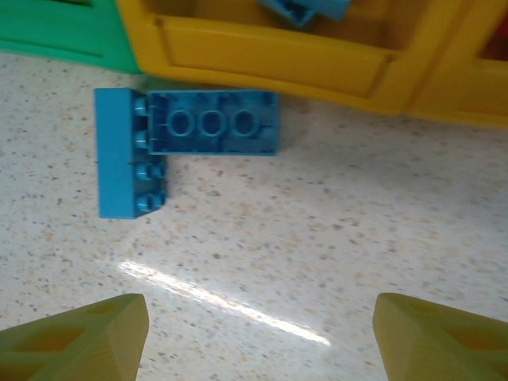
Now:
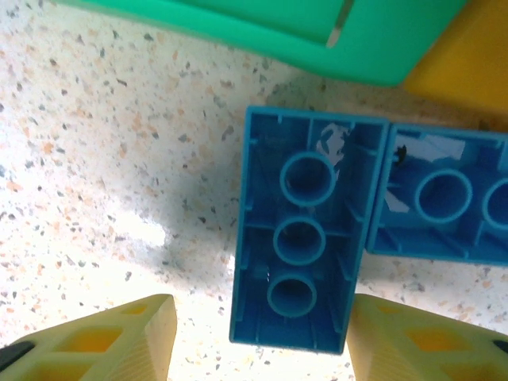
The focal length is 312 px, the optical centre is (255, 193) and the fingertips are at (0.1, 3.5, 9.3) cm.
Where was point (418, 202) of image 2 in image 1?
[168, 126]
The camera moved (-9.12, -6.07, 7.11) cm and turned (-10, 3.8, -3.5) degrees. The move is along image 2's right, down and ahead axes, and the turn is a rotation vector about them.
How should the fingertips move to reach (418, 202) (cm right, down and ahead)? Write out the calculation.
In image 1: (168, 126)
Lens distortion: small
Without the rotation = (168, 126) rotated by (10, -3.8, 3.5) degrees = (146, 58)
Parallax in x = 146 - 418 = -272 px
Pixels from centre = 146 - 255 = -109 px
Depth = (focal length × move right - pixels from centre × move ahead) / parallax = (312 × (-9.12) - (-109) × 7.11) / (-272) = (-2845.44 - (-774.99)) / (-272) = -2070.45 / (-272) = 7.6 cm
Right of the camera = (x - centre x) × depth / focal length = (418 - 255) × 7.6 / 312 = 4.0 cm
Down from the camera = (y - centre y) × depth / focal length = (202 - 193) × 7.6 / 312 = 0.2 cm
From the fingertips = (right, down, depth) - fingertips = (4.0, 0.2, 7.6) - (0.1, 3.5, 9.3) = (3.9, -3.3, -1.7) cm
Is that point where the fingertips would close? no
